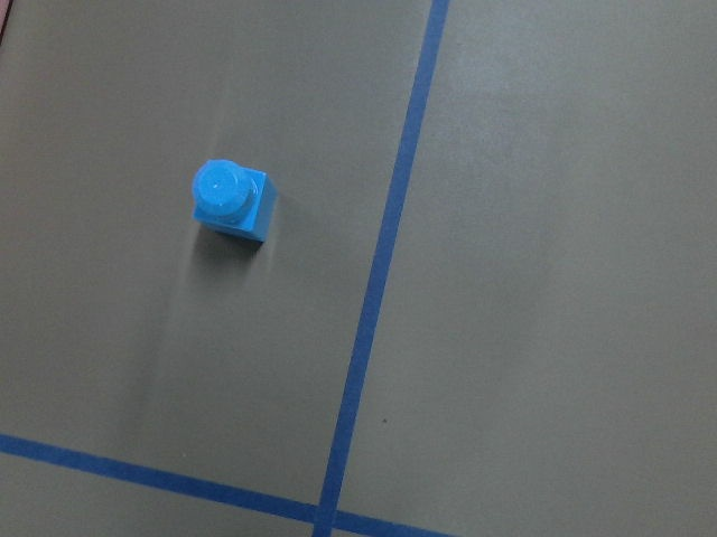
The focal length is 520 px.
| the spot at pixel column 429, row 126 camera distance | 0.300 m |
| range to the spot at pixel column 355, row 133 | 0.300 m |
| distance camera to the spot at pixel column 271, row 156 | 0.299 m |
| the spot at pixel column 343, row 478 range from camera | 0.282 m |
